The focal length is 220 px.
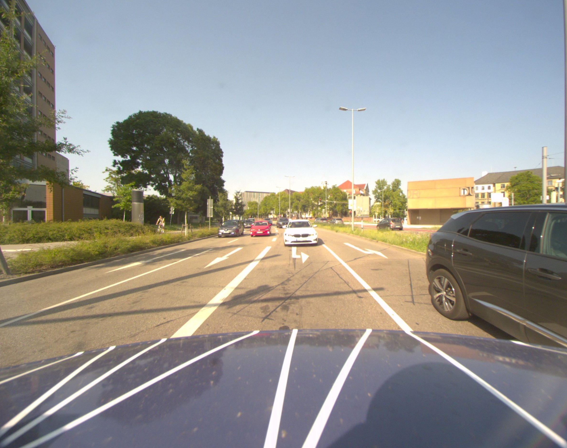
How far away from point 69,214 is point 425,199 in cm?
4713

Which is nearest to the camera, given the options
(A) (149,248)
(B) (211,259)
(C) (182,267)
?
(C) (182,267)

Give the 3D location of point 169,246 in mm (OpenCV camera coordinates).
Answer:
(-7064, 1399, 14227)

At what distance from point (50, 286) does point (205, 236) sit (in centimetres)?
1347

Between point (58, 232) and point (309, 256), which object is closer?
point (309, 256)

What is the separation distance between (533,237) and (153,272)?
8964mm

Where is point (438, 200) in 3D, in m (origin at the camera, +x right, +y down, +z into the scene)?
(25.48, -3.91, 34.12)

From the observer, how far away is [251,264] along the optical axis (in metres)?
8.20

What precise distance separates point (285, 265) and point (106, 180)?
261 ft

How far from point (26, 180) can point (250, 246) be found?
901 centimetres

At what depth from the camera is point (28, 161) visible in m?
6.92

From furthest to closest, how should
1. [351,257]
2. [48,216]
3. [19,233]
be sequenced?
[48,216], [19,233], [351,257]

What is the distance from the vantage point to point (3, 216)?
63.9 ft

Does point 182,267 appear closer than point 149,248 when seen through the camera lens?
Yes

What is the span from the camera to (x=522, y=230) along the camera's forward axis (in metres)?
2.14

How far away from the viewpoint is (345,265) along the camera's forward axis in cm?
749

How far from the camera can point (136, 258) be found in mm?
10447

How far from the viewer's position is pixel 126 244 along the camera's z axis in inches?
432

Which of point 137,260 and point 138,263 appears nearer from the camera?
point 138,263

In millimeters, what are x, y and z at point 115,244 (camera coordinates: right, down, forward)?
(-7782, 959, 10709)

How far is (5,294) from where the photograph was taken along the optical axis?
587 centimetres

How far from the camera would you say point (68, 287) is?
247 inches

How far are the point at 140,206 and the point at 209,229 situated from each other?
6541mm
